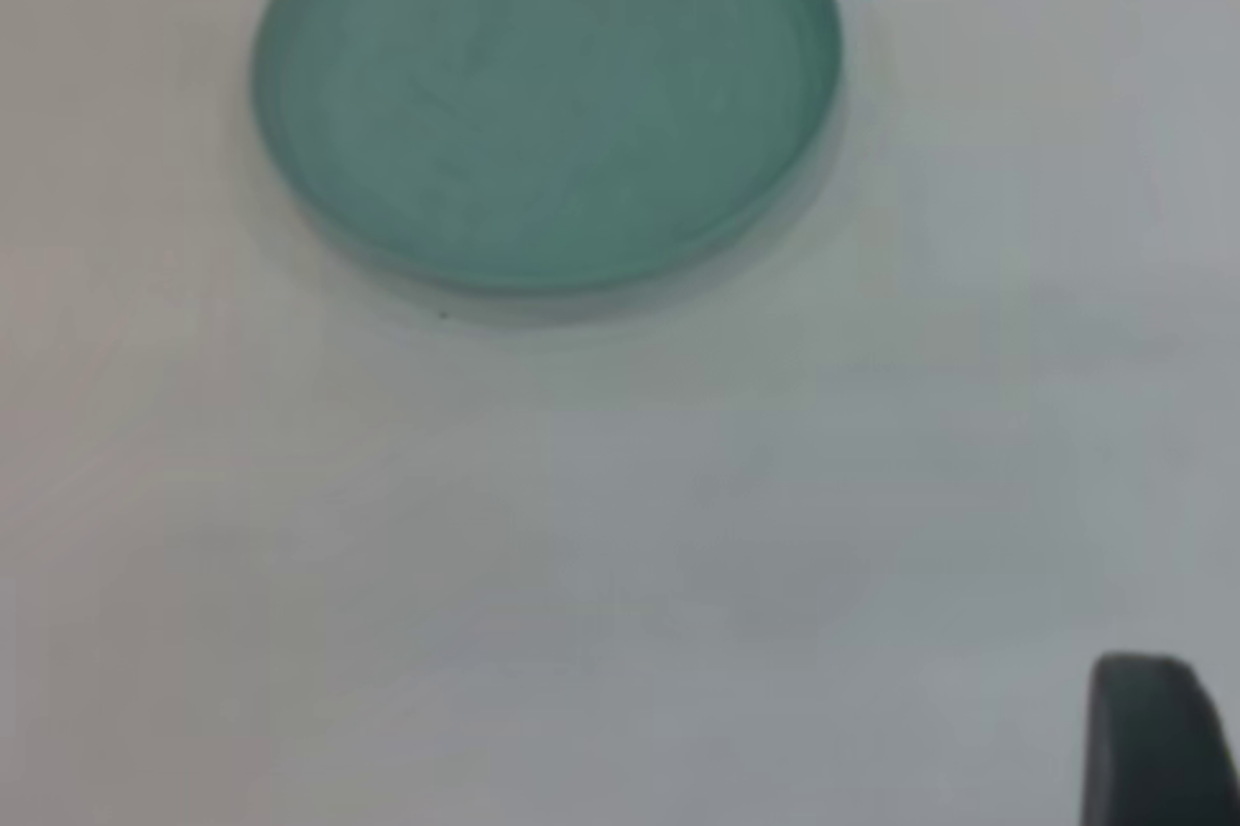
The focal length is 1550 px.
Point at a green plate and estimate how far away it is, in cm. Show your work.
Pixel: (547, 65)
Opposite edges: (253, 66), (838, 66)
Size in the image = 838 - 253 = 585 px
Real size ~ 20.5 cm
Distance from the camera = focal length * real size / size in the image = 1550 * 20.5 / 585 = 54.3 cm
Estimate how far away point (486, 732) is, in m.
0.442
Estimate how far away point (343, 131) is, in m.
0.542
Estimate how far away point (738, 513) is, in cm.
47.8
